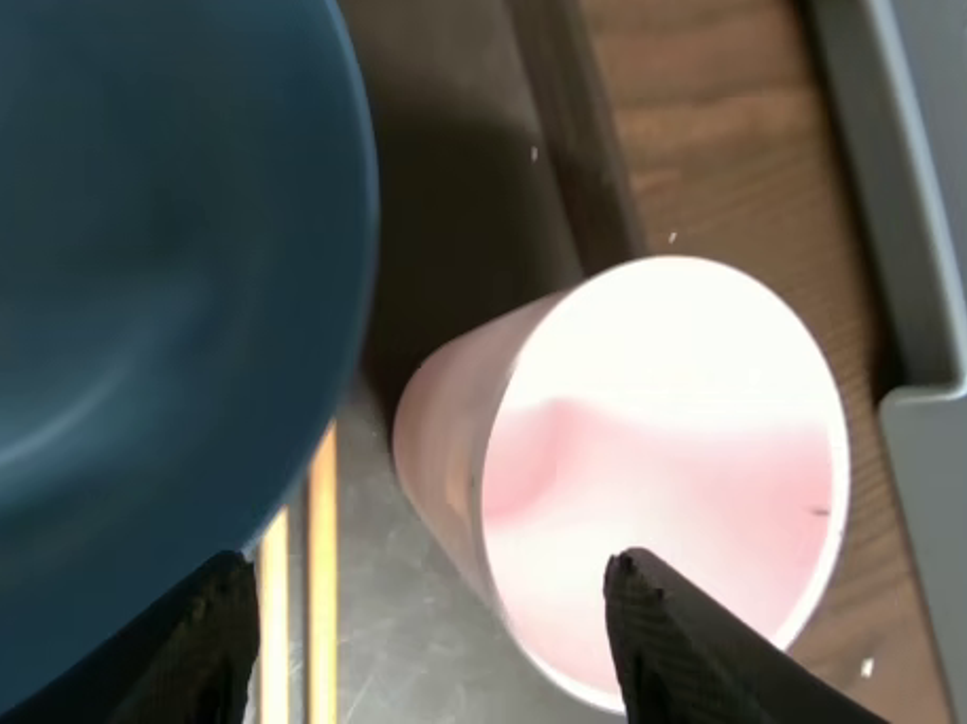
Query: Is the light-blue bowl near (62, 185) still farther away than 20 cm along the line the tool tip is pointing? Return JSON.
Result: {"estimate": false}
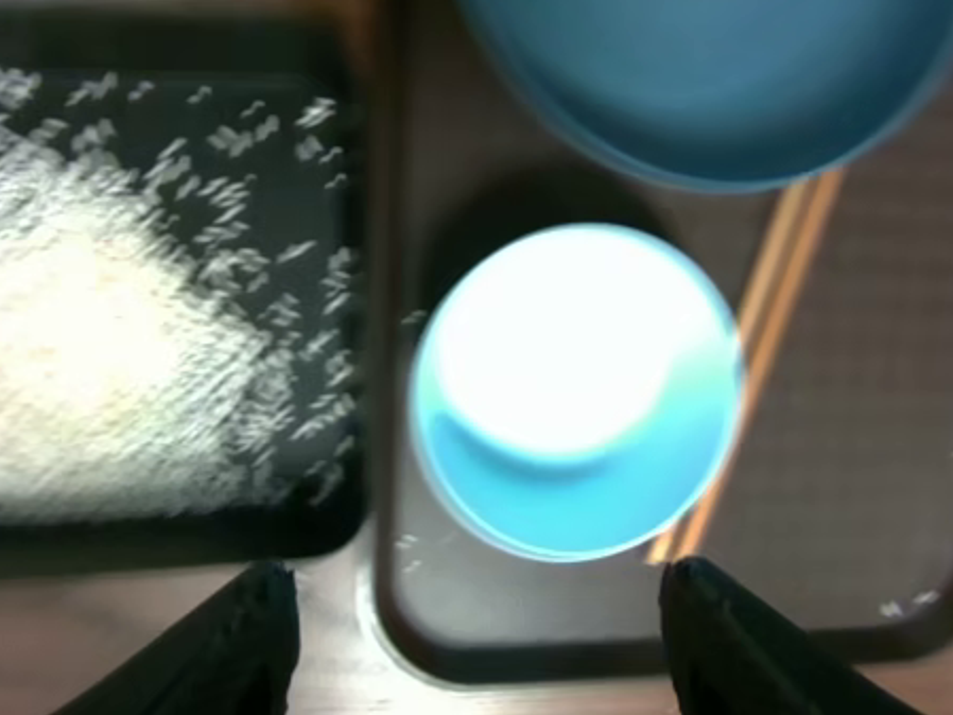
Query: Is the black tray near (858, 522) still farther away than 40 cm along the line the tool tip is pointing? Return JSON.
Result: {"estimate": false}
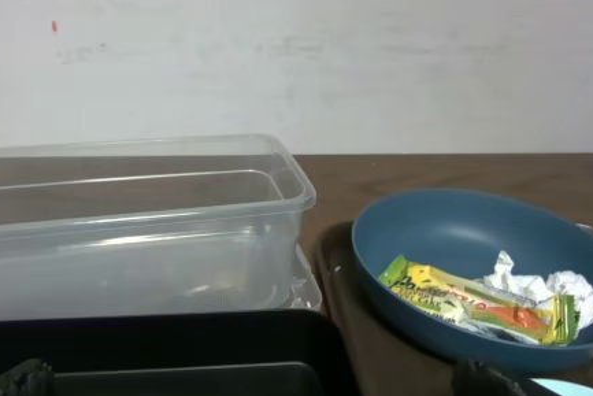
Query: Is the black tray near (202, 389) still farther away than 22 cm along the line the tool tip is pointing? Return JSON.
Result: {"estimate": false}
